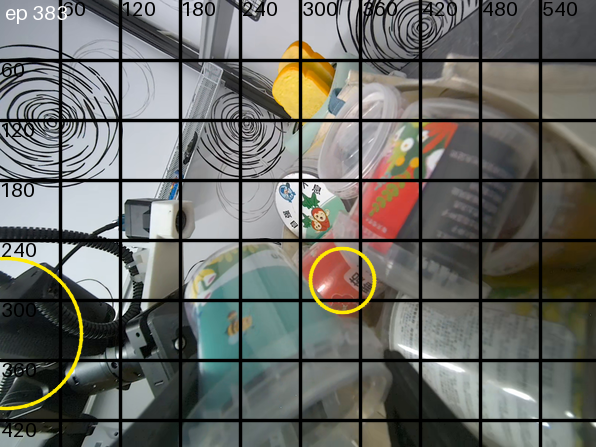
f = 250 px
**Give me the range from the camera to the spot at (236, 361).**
roughly 2.8 inches

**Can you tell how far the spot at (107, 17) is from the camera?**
roughly 25.9 inches

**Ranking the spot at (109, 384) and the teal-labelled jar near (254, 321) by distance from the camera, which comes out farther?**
the spot at (109, 384)

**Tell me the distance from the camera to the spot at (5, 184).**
roughly 22.1 inches

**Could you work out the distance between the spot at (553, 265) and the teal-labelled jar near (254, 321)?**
roughly 5.2 inches

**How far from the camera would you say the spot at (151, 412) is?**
roughly 2.6 inches

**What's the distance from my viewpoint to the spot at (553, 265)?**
roughly 4.4 inches

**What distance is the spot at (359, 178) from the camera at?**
roughly 5.6 inches

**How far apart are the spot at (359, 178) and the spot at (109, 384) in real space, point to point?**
roughly 10.4 inches

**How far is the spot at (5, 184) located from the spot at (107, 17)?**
roughly 18.5 inches

